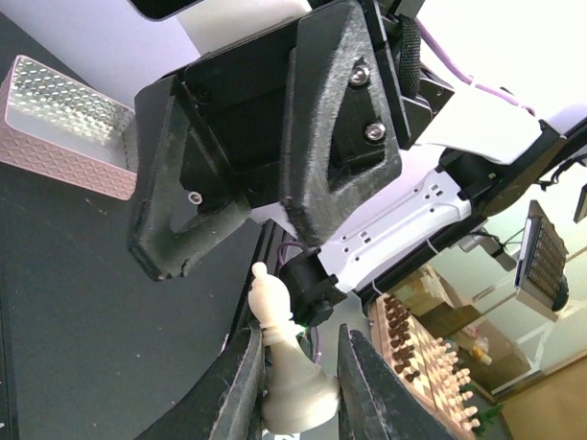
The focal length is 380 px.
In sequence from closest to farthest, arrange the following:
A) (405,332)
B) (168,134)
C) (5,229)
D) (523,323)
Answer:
(168,134), (5,229), (405,332), (523,323)

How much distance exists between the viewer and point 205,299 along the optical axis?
1.719ft

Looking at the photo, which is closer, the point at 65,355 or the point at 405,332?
the point at 65,355

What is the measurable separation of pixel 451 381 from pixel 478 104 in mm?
761

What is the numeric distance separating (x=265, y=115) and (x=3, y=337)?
0.305 metres

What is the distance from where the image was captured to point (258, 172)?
0.165m

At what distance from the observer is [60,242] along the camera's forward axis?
16.52 inches

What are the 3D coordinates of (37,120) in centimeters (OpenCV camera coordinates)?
(-35.4, -13.8, 52.0)

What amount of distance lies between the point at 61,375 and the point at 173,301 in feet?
0.527

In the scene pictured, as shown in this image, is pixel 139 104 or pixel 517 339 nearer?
pixel 139 104

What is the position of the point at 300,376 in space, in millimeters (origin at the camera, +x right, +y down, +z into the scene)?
(2, 34, 81)

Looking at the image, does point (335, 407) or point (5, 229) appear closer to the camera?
point (335, 407)

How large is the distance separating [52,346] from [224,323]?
21.9cm

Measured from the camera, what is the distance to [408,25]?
214 mm

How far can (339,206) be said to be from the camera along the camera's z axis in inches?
4.07

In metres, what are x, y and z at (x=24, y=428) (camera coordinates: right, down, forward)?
(-0.206, 0.159, 0.288)

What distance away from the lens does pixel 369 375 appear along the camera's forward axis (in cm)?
6.8

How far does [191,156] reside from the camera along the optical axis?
0.149 meters

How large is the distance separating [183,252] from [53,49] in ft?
2.584

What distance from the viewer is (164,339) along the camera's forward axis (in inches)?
16.96

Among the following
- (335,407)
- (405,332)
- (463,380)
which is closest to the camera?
(335,407)

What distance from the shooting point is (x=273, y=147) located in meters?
0.160

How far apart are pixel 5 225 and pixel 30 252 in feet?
0.123
